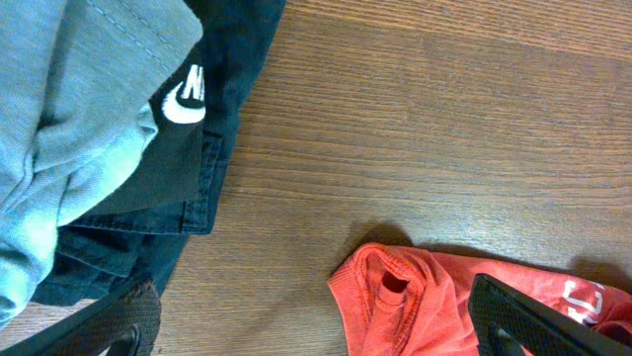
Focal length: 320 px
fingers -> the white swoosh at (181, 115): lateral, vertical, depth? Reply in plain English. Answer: Measured from the fingertips in the gripper frame, the white swoosh at (181, 115) lies 5.4 cm left, 3.8 cm up and 5.7 cm forward.
